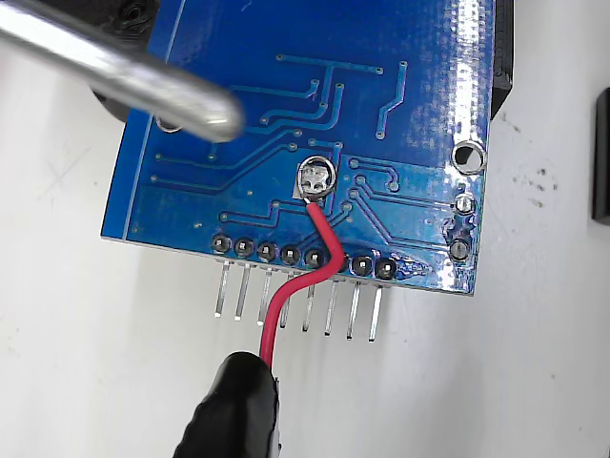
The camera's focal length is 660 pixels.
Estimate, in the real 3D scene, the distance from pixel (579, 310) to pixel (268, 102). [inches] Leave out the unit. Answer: 5.5
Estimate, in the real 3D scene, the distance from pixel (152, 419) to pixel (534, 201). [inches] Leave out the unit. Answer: 6.3
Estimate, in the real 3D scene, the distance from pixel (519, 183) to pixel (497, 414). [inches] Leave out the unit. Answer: 3.3
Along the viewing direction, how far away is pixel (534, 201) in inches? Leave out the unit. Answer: 9.1
